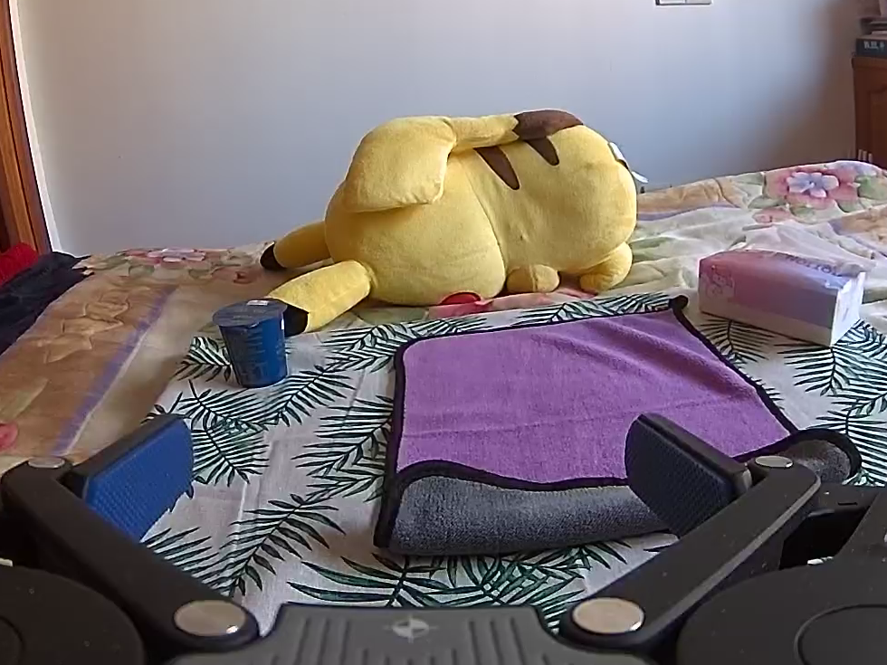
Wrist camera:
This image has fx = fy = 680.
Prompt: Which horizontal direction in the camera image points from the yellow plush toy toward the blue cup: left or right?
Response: Left.

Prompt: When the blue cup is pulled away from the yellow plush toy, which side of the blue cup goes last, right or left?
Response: Right.

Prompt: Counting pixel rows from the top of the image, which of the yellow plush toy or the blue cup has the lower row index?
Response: The yellow plush toy.

